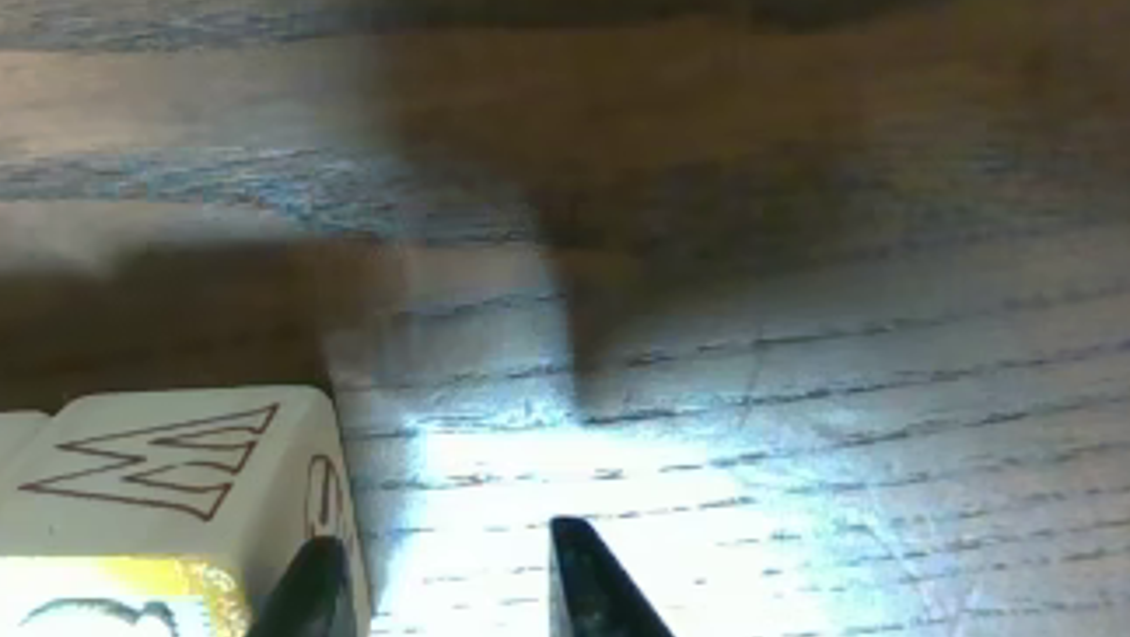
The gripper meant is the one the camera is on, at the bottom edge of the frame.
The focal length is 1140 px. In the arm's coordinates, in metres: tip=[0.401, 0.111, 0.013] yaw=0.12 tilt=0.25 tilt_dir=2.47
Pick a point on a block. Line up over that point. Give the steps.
Block: pixel (82, 596)
Going straight down, the gripper lands at: (453, 501)
Gap right in the picture ≈ -0.026 m
Gap up in the picture ≈ 0.004 m
Picture right, in the arm's axes = (cos(yaw), sin(yaw)) = (cos(0.12), sin(0.12)) = (0.993, 0.120)
Picture up, in the arm's axes = (-sin(yaw), cos(yaw)) = (-0.120, 0.993)
Move = gap right × picture right + gap up × picture up = -0.026 × (0.993, 0.120) + 0.004 × (-0.120, 0.993) = (-0.026, 0.001) m
New position = tip + move = (0.401, 0.111) + (-0.026, 0.001) = (0.375, 0.112) m
Distance to move = √((-0.026)² + 0.001²) = 0.026 m
Lined up already (within 0.02 m)? 0.026 ≥ 0.02, so no
